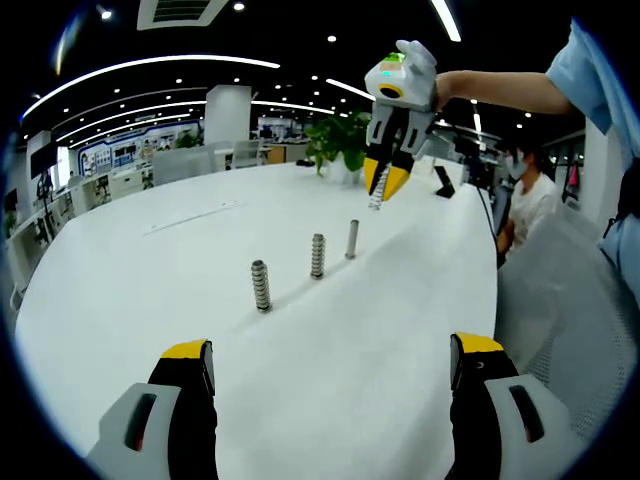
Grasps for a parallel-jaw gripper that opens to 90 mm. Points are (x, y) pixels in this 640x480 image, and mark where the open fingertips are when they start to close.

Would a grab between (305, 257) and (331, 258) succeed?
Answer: Yes

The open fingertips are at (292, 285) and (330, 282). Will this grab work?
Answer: No

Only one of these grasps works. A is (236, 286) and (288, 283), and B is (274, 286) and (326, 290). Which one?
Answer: A

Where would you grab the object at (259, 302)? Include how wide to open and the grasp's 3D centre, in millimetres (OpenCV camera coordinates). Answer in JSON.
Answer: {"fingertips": [[244, 290], [279, 285]], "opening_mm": 37, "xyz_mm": [-68, 46, 203]}

